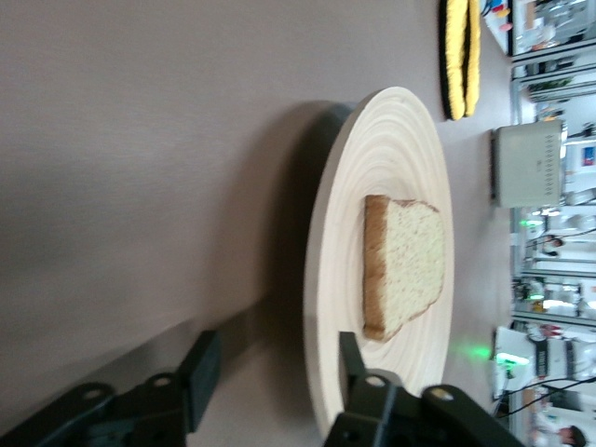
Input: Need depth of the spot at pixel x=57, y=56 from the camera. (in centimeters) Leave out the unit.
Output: 12.3
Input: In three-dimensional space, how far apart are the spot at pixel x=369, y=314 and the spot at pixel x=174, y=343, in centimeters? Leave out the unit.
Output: 17.1
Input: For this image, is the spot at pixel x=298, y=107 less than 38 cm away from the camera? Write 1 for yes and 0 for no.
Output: 1
